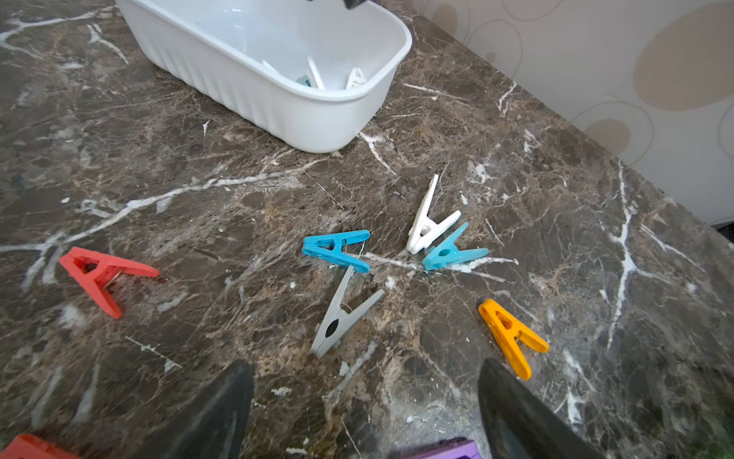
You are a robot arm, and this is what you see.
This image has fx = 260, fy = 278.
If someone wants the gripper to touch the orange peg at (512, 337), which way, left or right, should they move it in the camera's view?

Right.

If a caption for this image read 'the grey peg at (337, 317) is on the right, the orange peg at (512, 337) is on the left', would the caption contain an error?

Yes.

